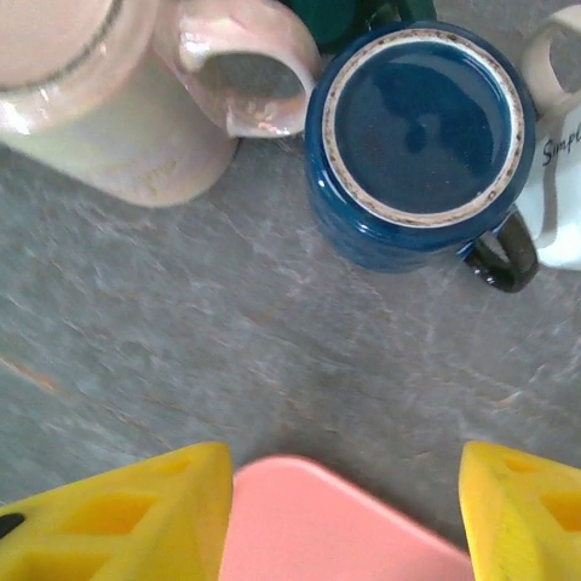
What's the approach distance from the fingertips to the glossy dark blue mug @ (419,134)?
The glossy dark blue mug @ (419,134) is 10.1 cm ahead.
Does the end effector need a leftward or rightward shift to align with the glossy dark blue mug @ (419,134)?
The answer is right.
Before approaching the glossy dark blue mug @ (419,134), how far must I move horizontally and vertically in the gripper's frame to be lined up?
The alignment correction needed for the glossy dark blue mug @ (419,134) in the gripper frame is 2.5 cm to the right and 4.8 cm up.
